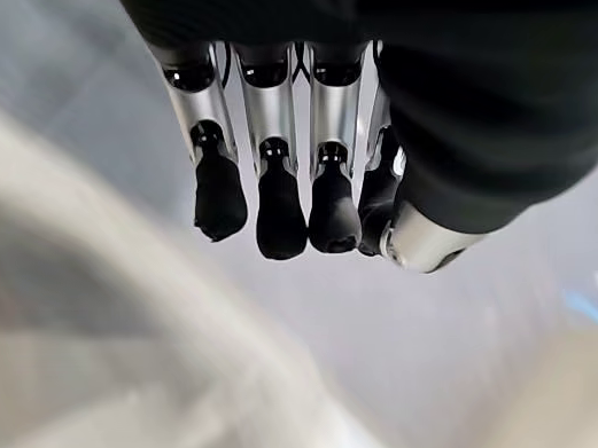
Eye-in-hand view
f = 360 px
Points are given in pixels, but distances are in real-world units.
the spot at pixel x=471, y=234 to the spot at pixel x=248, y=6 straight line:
6.8 centimeters
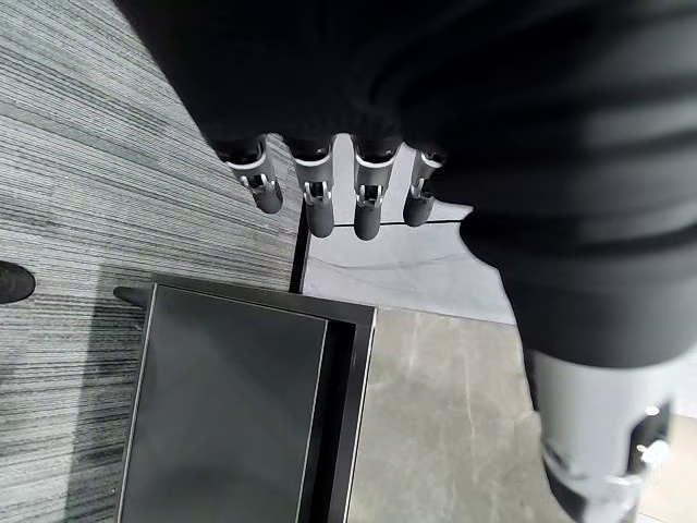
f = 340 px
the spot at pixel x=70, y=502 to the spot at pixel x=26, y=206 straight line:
55.4 centimeters
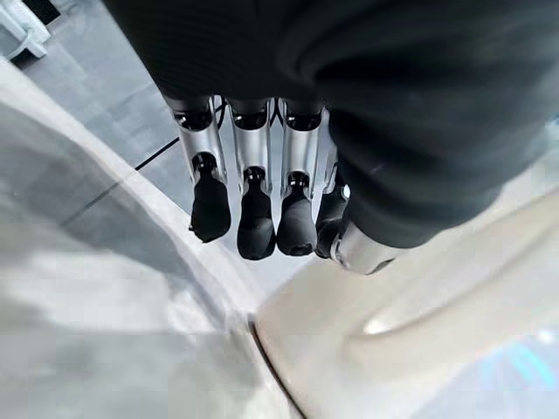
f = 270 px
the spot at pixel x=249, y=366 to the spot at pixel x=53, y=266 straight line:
10.0 centimeters
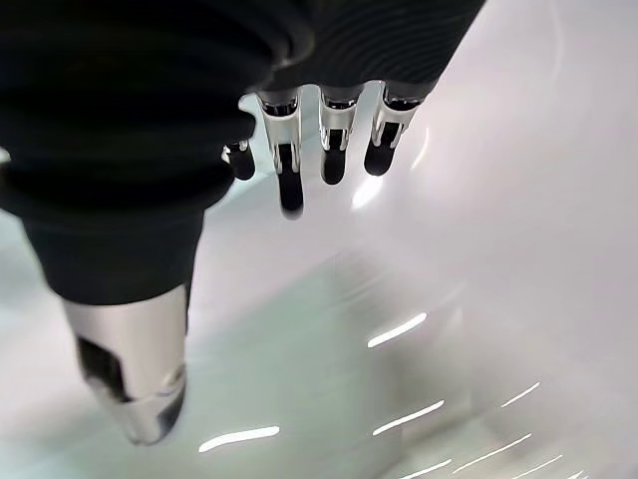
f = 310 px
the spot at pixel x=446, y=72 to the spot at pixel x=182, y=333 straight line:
82.5 centimeters
